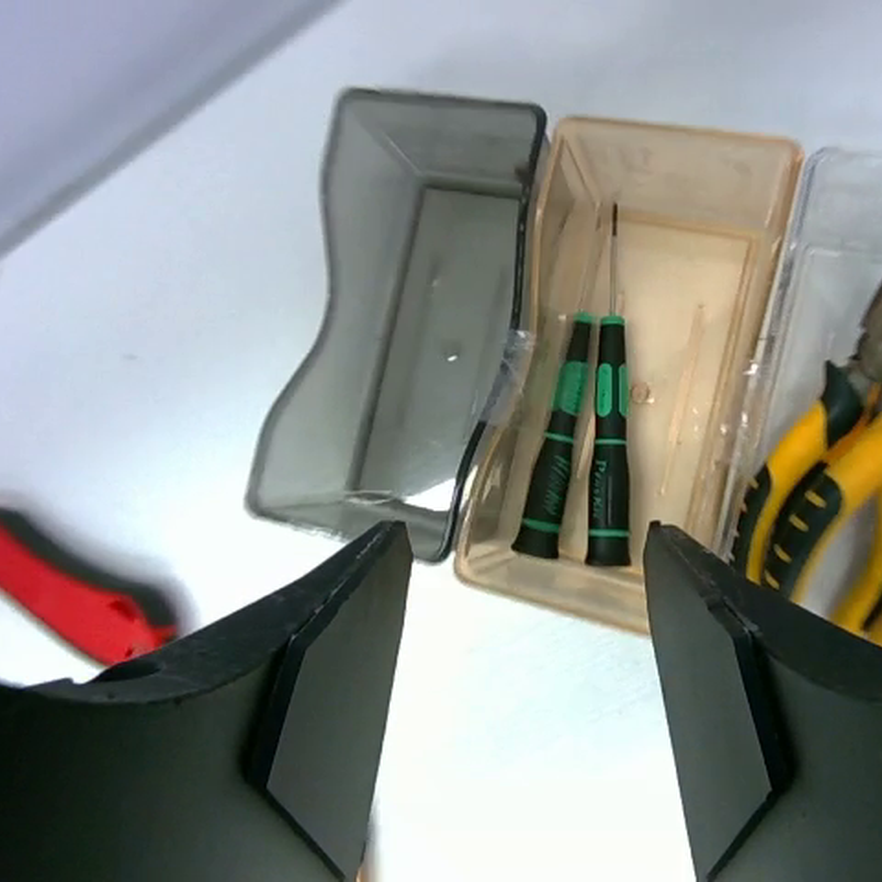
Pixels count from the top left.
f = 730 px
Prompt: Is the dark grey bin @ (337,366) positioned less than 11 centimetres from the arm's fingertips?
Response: no

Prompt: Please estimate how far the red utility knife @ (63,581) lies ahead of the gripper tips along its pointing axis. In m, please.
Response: 0.083 metres

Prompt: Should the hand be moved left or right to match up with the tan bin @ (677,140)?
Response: right

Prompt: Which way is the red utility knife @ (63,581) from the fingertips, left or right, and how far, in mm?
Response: 212 millimetres to the left

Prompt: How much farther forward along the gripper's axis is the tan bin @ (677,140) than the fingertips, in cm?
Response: 14.5 centimetres

